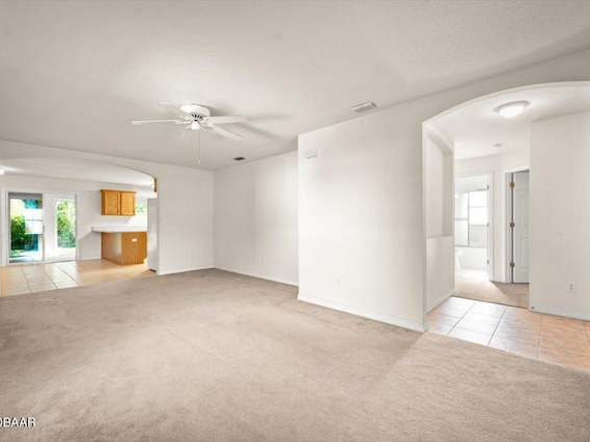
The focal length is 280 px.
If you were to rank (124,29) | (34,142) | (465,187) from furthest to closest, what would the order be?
1. (465,187)
2. (34,142)
3. (124,29)

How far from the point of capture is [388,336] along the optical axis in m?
3.17

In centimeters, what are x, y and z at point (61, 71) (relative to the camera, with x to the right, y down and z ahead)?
(-220, -141, 254)

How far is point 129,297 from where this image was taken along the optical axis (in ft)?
15.2

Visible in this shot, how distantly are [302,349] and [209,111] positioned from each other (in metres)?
3.02

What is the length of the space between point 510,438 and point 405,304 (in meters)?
1.75

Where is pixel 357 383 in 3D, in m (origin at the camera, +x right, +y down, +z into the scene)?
(0.49, 1.30, 2.25)

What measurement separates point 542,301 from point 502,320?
0.89 meters

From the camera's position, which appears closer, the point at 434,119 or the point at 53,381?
the point at 53,381

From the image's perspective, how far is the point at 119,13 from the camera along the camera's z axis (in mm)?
1852

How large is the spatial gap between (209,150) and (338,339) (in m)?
4.30

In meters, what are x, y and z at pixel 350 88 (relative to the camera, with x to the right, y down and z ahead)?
(0.60, -1.44, 3.07)

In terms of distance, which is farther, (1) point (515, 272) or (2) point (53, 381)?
(1) point (515, 272)

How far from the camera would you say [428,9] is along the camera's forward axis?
194cm

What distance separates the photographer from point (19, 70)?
8.19 ft

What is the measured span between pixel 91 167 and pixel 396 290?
7506 mm

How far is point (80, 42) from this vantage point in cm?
214

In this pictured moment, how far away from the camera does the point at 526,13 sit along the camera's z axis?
2.01m

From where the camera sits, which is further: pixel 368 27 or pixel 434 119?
pixel 434 119

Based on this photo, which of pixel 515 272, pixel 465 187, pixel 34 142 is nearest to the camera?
pixel 34 142

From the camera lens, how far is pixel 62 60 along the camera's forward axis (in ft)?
7.74

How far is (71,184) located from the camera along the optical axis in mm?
8794

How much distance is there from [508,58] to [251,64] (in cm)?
229
